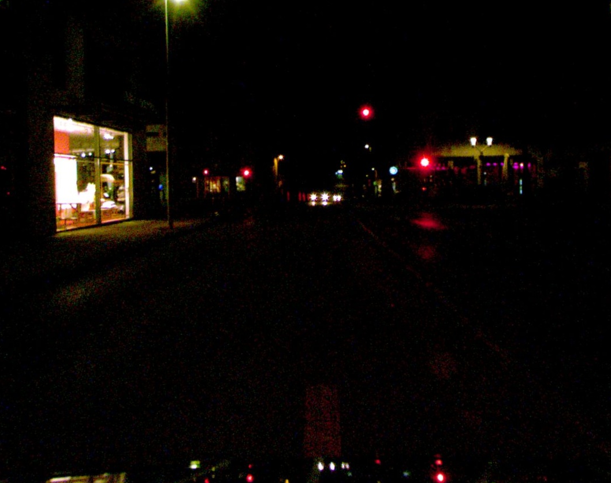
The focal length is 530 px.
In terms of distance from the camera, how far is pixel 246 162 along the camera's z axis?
52.7 m

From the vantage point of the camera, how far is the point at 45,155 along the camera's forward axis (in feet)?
49.6

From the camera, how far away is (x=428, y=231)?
16639 millimetres

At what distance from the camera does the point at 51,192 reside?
1552cm

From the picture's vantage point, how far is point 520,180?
33.8 meters

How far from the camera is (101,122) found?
58.5 feet

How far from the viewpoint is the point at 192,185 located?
53756 millimetres

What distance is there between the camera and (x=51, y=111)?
1520 centimetres

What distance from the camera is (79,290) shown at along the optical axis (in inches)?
346
